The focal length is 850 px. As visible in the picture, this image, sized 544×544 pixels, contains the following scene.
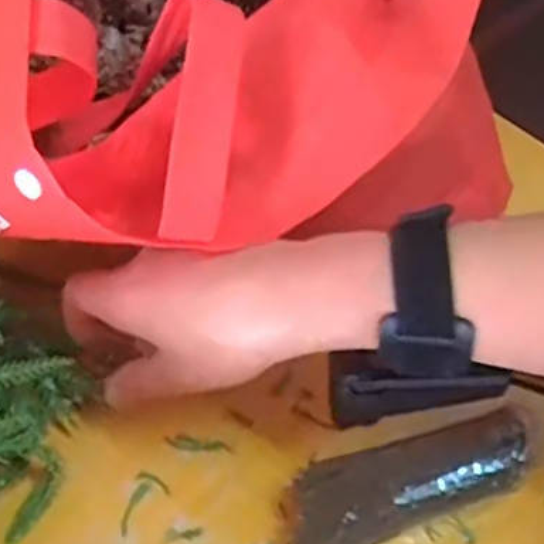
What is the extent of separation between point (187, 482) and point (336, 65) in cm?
20.3

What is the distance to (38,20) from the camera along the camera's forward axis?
1.009 ft

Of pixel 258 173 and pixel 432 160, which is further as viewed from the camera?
pixel 432 160

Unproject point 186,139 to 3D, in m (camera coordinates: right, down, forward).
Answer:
(-0.033, -0.051, 0.325)

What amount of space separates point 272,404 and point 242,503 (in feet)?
0.172

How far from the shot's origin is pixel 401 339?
0.318 meters

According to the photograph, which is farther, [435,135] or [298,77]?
[435,135]

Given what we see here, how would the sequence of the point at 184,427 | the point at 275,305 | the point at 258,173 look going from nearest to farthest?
the point at 275,305 < the point at 258,173 < the point at 184,427

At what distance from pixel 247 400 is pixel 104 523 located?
8.8 centimetres

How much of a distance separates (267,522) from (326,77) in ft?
0.657

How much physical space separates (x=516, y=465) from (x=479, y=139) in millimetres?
170

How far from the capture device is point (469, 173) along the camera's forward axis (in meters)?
0.452

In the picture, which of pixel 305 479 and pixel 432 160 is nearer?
pixel 305 479

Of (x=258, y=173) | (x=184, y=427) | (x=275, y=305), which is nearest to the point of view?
(x=275, y=305)

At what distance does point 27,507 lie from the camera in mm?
395

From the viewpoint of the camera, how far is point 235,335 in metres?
0.332

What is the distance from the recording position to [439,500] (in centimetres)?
37.6

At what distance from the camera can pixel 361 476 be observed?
38.3 centimetres

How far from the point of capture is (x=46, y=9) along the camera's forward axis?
31.0 centimetres

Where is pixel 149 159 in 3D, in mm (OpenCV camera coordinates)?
(-50, -46, 347)

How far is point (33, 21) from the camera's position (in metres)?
0.307

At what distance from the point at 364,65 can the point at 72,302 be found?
164 mm

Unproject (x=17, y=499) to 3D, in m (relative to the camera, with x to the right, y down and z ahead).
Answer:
(-0.116, 0.103, 0.396)
